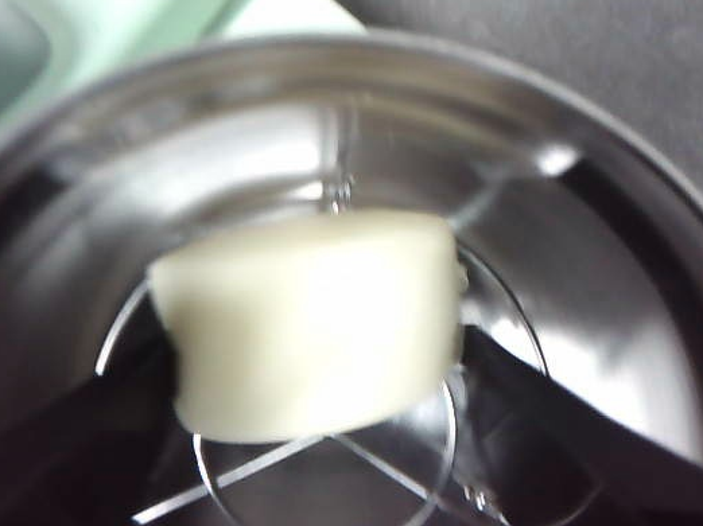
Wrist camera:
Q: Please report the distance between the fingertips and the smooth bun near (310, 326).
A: 1.0 inches
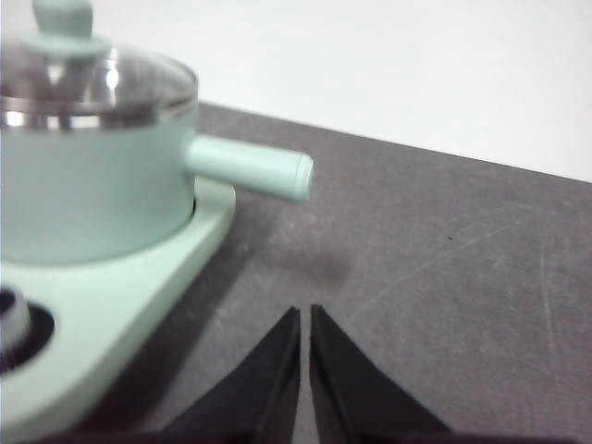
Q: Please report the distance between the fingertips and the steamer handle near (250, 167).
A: 6.1 inches
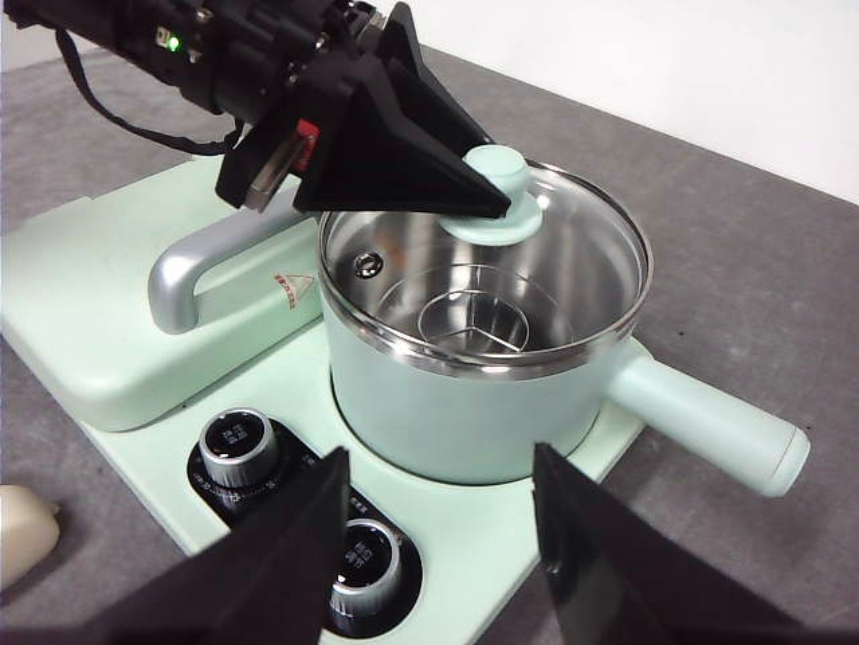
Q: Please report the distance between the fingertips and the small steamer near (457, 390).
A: 4.8 inches
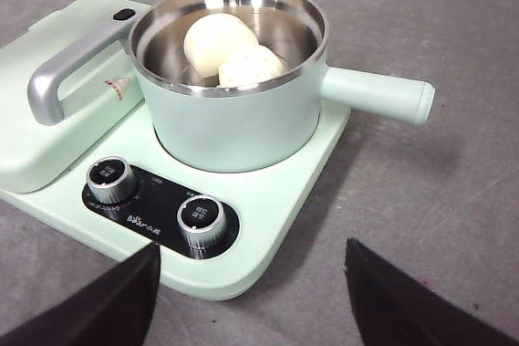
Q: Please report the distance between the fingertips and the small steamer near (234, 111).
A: 6.8 inches
